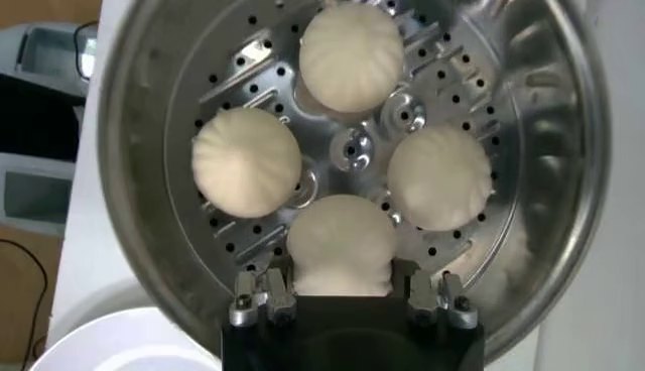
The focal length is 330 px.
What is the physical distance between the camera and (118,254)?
0.388 metres

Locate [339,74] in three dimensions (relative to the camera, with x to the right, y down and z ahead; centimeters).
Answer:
(0.8, -7.4, 21.5)

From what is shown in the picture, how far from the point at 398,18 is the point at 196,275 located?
247 mm

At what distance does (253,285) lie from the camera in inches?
6.52

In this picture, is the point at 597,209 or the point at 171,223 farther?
the point at 171,223

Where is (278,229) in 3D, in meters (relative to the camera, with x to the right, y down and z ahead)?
(-0.037, 0.033, 0.256)

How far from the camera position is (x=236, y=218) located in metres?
0.254

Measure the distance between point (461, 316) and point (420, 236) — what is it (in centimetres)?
11.7

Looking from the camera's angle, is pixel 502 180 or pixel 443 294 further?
pixel 502 180

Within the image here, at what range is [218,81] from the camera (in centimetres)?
25.1

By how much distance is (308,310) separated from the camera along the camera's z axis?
6.11 inches

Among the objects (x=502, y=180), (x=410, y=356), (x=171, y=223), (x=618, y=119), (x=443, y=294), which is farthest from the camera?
(x=618, y=119)

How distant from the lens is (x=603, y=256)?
0.360 metres

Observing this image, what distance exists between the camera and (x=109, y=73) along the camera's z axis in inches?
7.07

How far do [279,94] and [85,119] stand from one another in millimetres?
279

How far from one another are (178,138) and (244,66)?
0.243ft

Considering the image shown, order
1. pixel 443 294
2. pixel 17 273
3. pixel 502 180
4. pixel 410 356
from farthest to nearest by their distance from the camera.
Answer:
1. pixel 17 273
2. pixel 502 180
3. pixel 443 294
4. pixel 410 356

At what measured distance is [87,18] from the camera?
3.414 ft

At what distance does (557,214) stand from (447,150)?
0.079 metres

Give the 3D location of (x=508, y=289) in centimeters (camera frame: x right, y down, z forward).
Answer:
(11.8, 6.7, 21.3)

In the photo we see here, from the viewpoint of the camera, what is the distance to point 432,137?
22.8 cm
